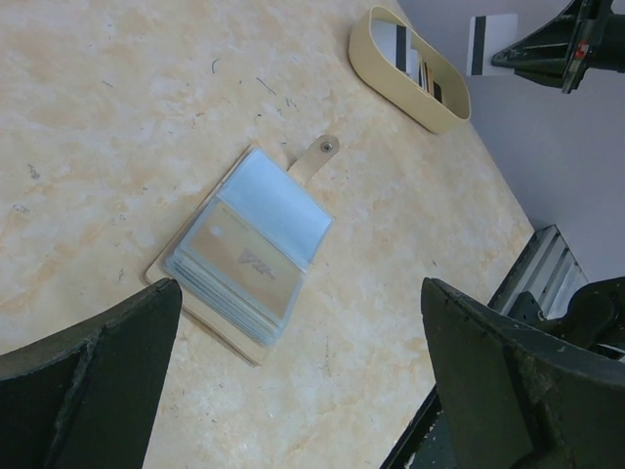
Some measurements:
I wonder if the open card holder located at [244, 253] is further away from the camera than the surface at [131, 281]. yes
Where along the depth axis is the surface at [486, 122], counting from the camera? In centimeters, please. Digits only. 72.6
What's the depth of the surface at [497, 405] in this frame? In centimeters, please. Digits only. 9.2
